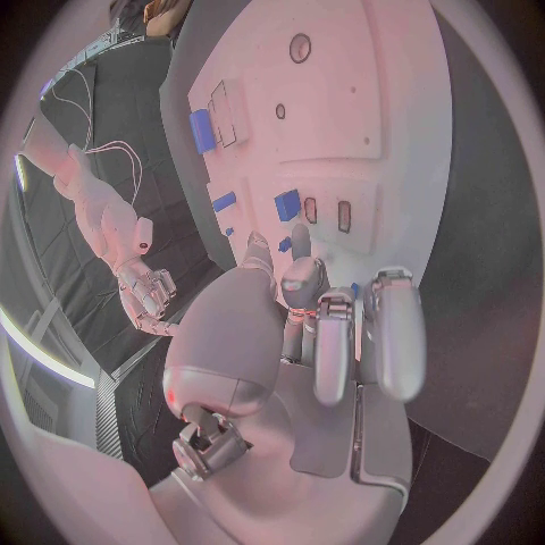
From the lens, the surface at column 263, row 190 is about 19.5 cm away.
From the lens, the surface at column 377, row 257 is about 12.2 cm away.
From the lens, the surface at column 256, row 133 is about 15.3 cm away.
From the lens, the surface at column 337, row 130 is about 9.0 cm away.
